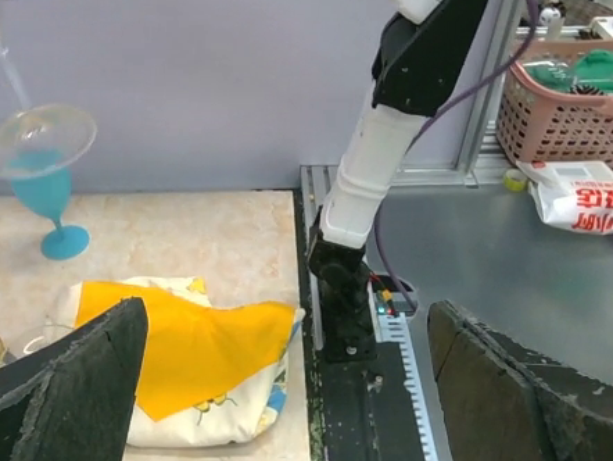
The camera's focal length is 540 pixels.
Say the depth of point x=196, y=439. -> 60.0 cm.
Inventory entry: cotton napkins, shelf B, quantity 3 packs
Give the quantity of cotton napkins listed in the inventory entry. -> The entry lists 3 packs of cotton napkins.
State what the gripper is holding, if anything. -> Nothing; it's open and empty.
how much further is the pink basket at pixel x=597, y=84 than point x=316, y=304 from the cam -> 14.5 cm.
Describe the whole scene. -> A white and black robot arm is mounted next to a light, marble-patterned surface that holds a yellow cloth on top of a patterned one, with a blue-stemmed glass behind them. To the right is a grey surface with a pink basket and a white packet with red lettering. Two dark gripper fingers reach in from the bottom of the view.
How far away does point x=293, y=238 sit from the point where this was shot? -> 86.9 cm.
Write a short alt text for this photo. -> A white and black robot arm stands beside a work surface with a yellow cloth and a blue-stemmed glass.
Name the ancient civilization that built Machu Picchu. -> The Inca
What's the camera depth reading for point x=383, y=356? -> 71.3 cm.
